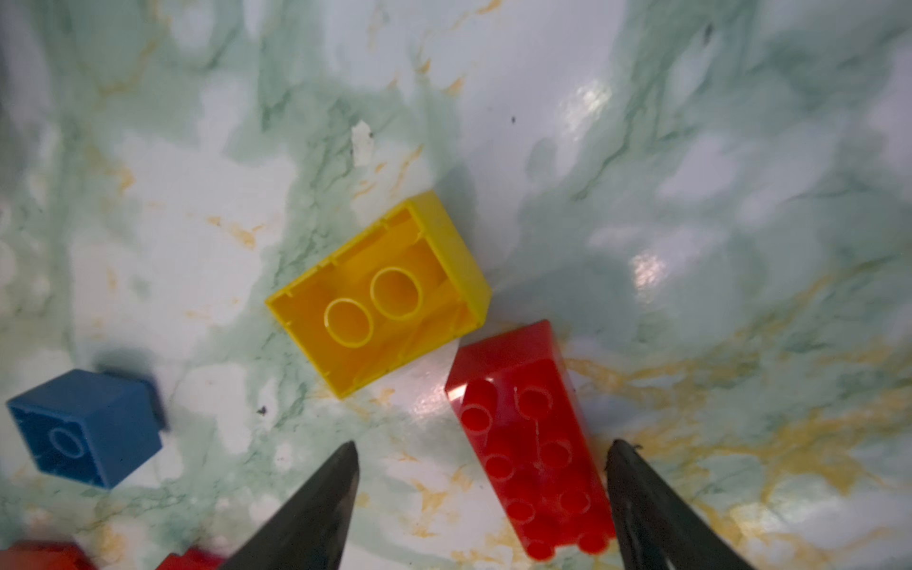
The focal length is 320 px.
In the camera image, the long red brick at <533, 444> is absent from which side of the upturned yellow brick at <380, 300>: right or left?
left
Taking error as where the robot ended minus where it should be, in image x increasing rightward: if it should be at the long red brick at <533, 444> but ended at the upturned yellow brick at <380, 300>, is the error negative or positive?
negative
